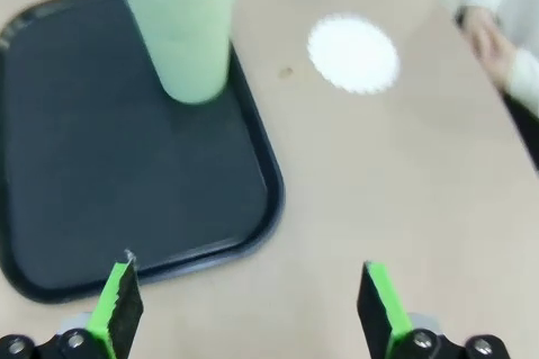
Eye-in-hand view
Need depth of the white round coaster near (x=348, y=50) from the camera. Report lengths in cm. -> About 41.9 centimeters.
